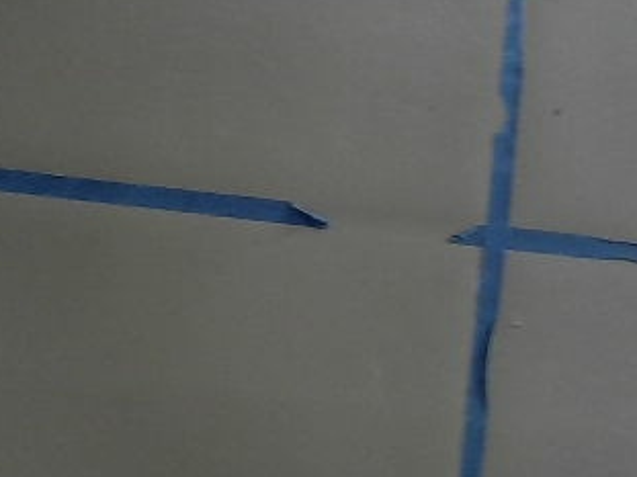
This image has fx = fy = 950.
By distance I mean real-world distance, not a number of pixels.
Input: What's the distance between point column 279, row 172 and point column 91, row 134? Reply in plain English.
Output: Point column 279, row 172 and point column 91, row 134 are 8.1 cm apart.
Input: How far away does point column 91, row 134 sit from the point where this was shot? Reply in plain English.
Output: Point column 91, row 134 appears at a camera distance of 39.6 cm.
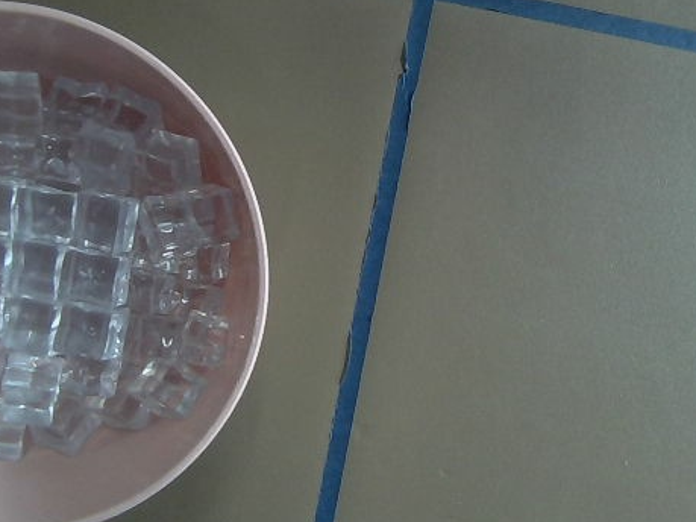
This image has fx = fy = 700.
Input: What's the distance between point column 660, row 182 and point column 379, row 463? Reply in plain English.
Output: Point column 660, row 182 and point column 379, row 463 are 20.6 cm apart.
Input: How far away does point column 379, row 463 sit from the point where this was shot? Reply in plain English.
Output: Point column 379, row 463 appears at a camera distance of 36.9 cm.
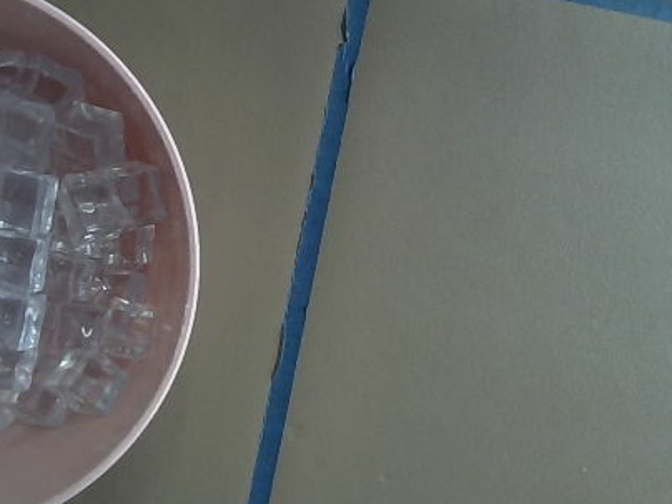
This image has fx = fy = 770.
Input: What's the distance between point column 453, row 483 and point column 202, row 303? Reply in plain English.
Output: Point column 453, row 483 and point column 202, row 303 are 14.9 cm apart.
Input: How far away does point column 202, row 303 sit from the point where this was shot? Reply in plain English.
Output: Point column 202, row 303 appears at a camera distance of 36.0 cm.
